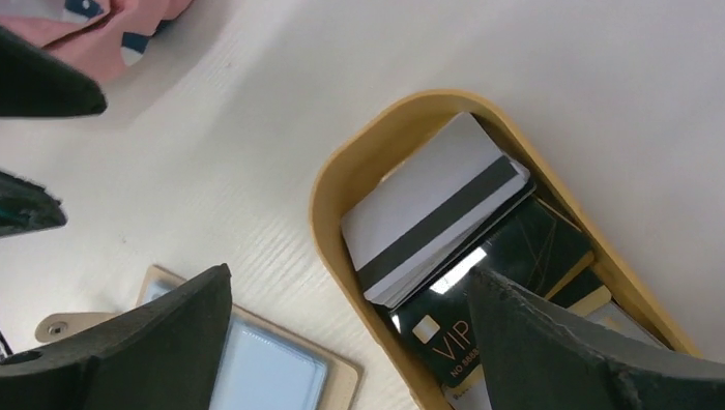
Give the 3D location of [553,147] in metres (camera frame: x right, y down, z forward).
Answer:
(0.091, -0.027, 0.217)

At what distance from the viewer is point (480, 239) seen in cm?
19.4

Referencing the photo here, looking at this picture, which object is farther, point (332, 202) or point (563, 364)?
point (332, 202)

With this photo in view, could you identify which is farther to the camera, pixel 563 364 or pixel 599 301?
pixel 599 301

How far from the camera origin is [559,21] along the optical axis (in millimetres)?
219

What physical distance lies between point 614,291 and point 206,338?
0.17 metres

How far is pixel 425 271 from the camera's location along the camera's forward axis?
0.646 feet

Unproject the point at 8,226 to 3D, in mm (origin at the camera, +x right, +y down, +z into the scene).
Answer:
(-104, 6, 128)

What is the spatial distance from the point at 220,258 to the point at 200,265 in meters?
0.02

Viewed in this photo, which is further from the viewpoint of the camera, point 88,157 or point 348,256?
point 88,157

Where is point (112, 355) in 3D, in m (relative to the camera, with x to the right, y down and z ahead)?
(-0.043, 0.026, 0.075)

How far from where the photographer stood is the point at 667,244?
199 millimetres

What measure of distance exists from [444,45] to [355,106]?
56 millimetres

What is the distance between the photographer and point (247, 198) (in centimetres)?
27.0

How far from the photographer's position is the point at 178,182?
0.944 feet

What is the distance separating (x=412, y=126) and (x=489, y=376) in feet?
0.41

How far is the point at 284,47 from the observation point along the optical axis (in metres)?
0.27

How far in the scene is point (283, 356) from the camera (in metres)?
0.25

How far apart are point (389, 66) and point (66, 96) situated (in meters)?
0.15

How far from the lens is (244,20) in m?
0.28

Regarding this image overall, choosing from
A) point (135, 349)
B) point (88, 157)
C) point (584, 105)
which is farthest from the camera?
point (88, 157)

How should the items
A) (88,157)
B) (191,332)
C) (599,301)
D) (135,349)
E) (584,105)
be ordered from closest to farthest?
(135,349) < (191,332) < (599,301) < (584,105) < (88,157)
